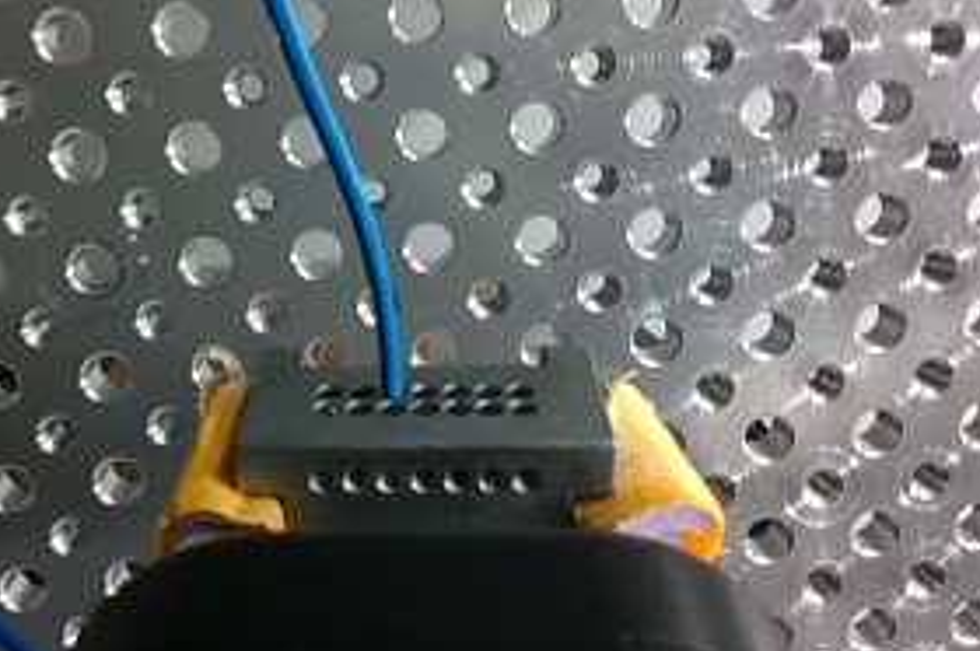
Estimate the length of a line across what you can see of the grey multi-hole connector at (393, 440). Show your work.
Actual size ~ 3.9 cm
Opposite edges: (239, 442), (610, 438)
Apparent size = sqrt((610 - 239)**2 + (442 - 438)**2) = 371 px
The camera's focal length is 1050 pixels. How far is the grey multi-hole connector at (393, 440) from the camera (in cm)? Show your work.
Distance from the camera = focal length * actual size / apparent size = 1050 * 3.9 / 371 = 11.0 cm
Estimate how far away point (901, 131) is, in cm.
18.6
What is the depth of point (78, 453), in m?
0.194
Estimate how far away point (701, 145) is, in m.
0.185
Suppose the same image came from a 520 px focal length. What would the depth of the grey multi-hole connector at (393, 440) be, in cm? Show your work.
Distance from the camera = focal length * actual size / apparent size = 520 * 3.9 / 371 = 5.5 cm
